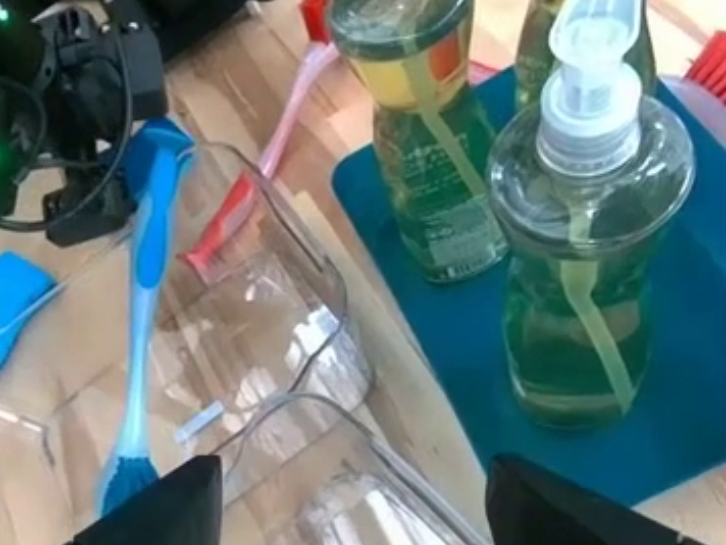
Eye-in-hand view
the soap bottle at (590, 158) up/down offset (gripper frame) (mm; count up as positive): 45
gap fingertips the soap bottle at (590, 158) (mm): 135
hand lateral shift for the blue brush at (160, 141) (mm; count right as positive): -95
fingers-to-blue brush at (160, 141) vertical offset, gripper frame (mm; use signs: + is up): 42
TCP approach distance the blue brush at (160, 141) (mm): 314
